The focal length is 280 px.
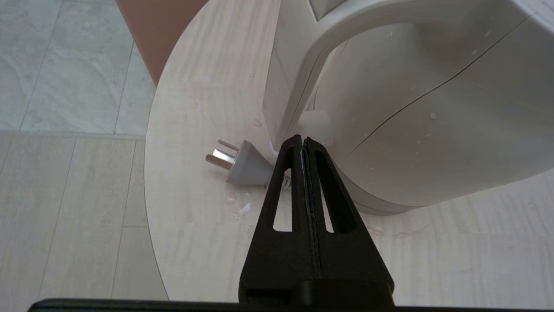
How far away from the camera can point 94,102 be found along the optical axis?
1.059 metres

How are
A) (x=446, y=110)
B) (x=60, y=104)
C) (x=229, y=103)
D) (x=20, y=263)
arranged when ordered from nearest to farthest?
(x=446, y=110) < (x=229, y=103) < (x=20, y=263) < (x=60, y=104)

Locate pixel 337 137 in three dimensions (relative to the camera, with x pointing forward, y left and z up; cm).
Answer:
(19.1, -4.0, 1.5)

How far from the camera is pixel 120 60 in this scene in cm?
113.1

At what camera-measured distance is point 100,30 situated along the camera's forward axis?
116.3 cm

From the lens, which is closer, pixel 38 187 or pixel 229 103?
pixel 229 103

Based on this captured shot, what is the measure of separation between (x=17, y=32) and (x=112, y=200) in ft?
2.627

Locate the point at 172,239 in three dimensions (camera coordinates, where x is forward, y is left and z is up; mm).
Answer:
(225, 84, -64)

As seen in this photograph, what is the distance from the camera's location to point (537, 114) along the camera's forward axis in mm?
108

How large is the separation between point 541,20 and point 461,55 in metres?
0.024

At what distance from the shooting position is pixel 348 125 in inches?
6.98

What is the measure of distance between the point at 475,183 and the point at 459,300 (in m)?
0.147

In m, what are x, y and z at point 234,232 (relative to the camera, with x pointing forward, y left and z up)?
(0.235, 0.036, -0.060)

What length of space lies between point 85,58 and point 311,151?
132.2 centimetres

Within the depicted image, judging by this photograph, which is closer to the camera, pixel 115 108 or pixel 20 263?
pixel 20 263

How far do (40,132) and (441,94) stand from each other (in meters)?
1.268

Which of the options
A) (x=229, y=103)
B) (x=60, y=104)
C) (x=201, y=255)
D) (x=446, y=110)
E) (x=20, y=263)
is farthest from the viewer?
(x=60, y=104)

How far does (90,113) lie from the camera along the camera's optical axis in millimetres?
1044

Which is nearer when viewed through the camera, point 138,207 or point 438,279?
point 438,279

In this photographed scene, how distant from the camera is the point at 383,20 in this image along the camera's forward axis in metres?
0.094

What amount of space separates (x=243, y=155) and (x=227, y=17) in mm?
171

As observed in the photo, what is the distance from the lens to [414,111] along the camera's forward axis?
0.135 meters

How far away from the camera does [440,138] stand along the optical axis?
0.137 m
